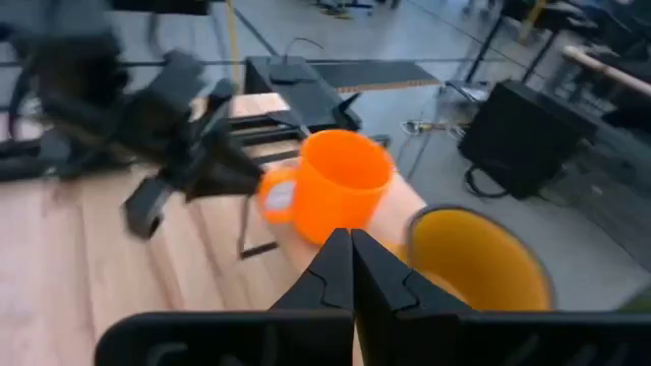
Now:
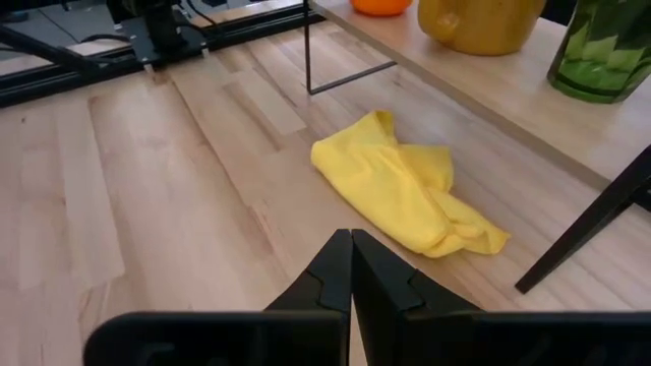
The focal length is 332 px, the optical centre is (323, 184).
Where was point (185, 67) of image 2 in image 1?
[105, 181]
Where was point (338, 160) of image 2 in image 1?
out of view
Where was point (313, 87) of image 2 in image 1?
[247, 248]
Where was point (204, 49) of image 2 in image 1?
[134, 164]
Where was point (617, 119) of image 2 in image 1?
out of view
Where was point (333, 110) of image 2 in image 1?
[261, 289]
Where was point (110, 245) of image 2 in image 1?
out of view
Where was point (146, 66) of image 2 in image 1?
[52, 178]
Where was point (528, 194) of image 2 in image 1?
out of view
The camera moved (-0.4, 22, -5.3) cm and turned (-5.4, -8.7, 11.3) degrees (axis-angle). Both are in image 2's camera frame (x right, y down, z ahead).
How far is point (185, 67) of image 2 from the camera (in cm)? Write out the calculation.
Match in image 1: (105, 181)
Lens distortion: small
With the camera's turn undone = (105, 181) rotated by (5.4, 8.7, -11.3) degrees = (171, 186)
Parallax in y = 186 − 67 = 119 px
Pixels from centre = 186 − 184 = 2 px
Depth = (focal length × move down − pixels from centre × move ahead) / parallax = (332 × 22 − 2 × (-5.3)) / 119 = (7304 − (-10.6)) / 119 = 7314.6 / 119 = 61.5 cm
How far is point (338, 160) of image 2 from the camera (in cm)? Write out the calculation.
Match in image 1: out of view, so can't triangulate
Depth ≈ 39.8 cm
